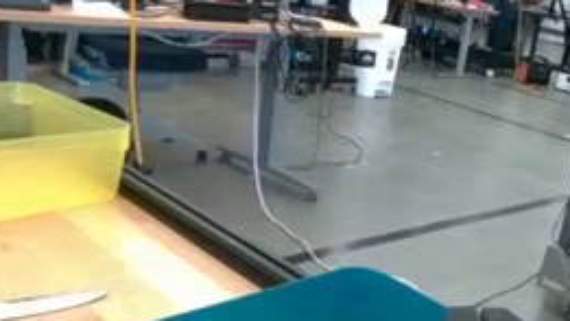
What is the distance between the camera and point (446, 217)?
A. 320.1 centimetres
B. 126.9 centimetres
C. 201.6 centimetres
A
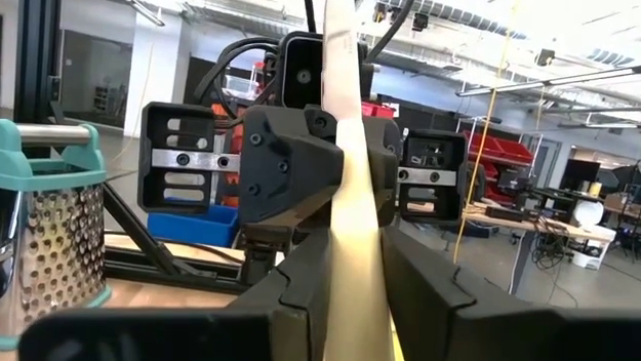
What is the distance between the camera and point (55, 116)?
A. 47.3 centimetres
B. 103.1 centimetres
A
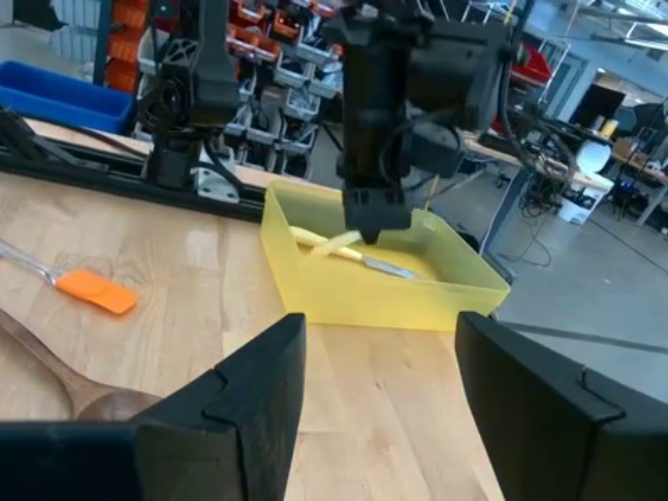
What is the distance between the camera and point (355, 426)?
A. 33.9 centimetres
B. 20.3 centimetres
A
